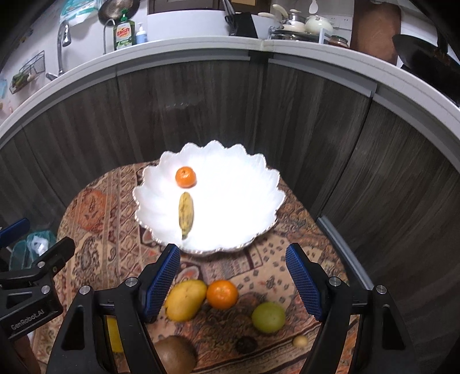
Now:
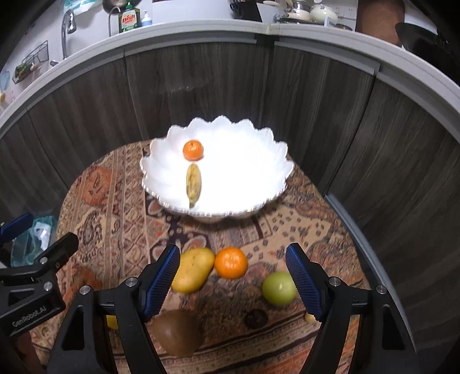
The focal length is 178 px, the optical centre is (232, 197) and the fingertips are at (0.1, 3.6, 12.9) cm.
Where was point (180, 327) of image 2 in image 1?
[176, 352]
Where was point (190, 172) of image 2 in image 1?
[182, 202]
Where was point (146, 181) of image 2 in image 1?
[139, 214]
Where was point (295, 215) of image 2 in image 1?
[286, 244]
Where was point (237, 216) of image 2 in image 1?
[227, 251]
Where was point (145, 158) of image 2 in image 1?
[137, 186]
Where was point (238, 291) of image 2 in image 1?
[230, 320]
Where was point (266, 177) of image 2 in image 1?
[258, 207]
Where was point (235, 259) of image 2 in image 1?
[226, 292]
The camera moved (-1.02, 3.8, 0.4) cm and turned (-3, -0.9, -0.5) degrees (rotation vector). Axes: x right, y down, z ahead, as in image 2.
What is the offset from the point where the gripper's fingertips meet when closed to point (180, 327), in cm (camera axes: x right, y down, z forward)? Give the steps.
In image 1: (176, 352)
Lens distortion: too large to triangulate
Depth ≈ 15.1 cm
Right of the camera ≈ -5.8 cm
Down from the camera ≈ 14.3 cm
From the fingertips = (right, down, depth) − fingertips = (-5.8, 14.3, 15.1) − (0.1, 3.6, 12.9) = (-5.9, 10.7, 2.2) cm
Between the fingers? no
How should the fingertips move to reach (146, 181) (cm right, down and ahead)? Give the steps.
In image 1: (139, 214)
Lens distortion: too large to triangulate
Depth ≈ 27.1 cm
Right of the camera ≈ -14.3 cm
Down from the camera ≈ -2.6 cm
From the fingertips = (right, down, depth) − fingertips = (-14.3, -2.6, 27.1) − (0.1, 3.6, 12.9) = (-14.4, -6.2, 14.2) cm
Between the fingers? no
